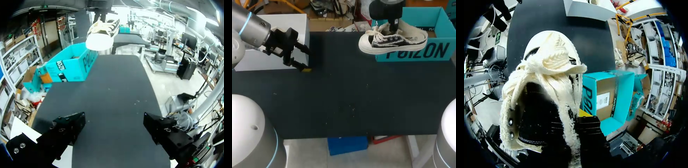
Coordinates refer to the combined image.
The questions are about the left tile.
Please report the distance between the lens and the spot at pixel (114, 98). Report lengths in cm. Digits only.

38.8

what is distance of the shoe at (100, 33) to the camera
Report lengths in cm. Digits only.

22.7

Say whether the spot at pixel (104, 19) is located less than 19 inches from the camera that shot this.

Yes

